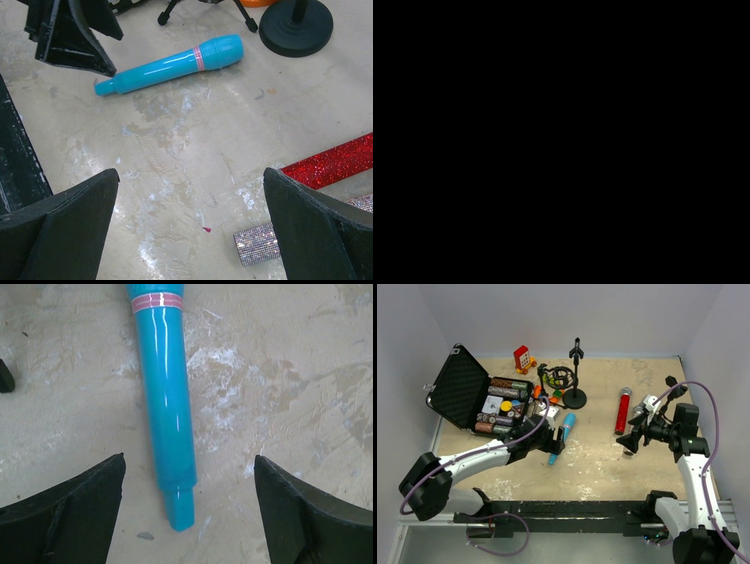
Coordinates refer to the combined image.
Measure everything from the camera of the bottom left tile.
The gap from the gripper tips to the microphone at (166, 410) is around 0.05 m.
